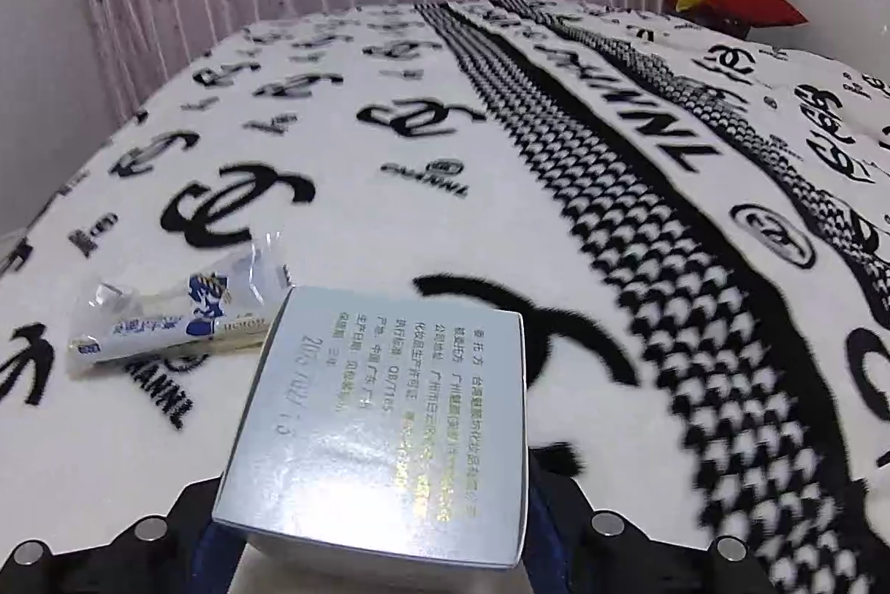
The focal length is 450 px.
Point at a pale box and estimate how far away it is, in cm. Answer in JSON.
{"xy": [378, 429], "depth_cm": 9.0}
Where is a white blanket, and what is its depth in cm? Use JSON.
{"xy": [451, 202], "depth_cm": 26.0}
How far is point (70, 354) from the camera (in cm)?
18.5
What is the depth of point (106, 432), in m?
0.165
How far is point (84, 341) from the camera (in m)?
0.185
